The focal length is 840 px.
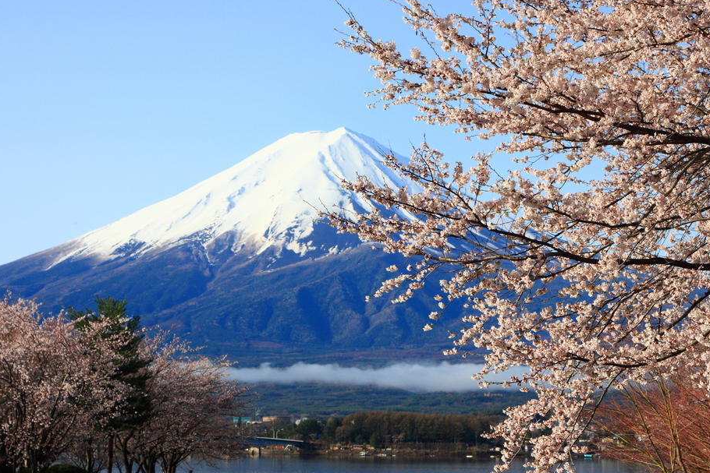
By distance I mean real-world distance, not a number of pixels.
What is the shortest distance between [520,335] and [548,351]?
1.33 feet

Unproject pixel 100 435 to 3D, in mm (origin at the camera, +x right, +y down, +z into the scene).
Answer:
(-12594, 9837, 41372)

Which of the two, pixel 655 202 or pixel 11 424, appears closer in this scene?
pixel 655 202

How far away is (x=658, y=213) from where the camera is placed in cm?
707

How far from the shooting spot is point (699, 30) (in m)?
6.88

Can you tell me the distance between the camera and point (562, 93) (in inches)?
274

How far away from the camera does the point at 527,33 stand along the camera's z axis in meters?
8.08

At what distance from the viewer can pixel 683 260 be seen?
24.9 ft

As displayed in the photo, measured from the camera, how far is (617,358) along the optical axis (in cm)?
776

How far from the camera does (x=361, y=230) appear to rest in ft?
27.8

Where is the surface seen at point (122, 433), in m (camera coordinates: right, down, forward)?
(-12.29, 10.46, 44.34)

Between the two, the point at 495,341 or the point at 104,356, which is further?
the point at 104,356

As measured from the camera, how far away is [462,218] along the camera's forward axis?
7.59 metres

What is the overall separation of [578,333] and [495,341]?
0.76 meters

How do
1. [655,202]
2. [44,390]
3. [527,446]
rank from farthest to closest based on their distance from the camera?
1. [44,390]
2. [527,446]
3. [655,202]

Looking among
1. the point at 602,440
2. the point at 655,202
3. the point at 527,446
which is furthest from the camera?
the point at 602,440

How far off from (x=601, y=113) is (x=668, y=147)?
3.40ft

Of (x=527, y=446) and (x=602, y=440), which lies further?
(x=602, y=440)

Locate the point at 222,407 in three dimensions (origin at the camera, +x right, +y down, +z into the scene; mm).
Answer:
(-8938, 11603, 56674)

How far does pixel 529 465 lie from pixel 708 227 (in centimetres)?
287

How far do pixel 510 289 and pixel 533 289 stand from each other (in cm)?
72

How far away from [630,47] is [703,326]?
252 cm

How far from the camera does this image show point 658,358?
7.73 metres
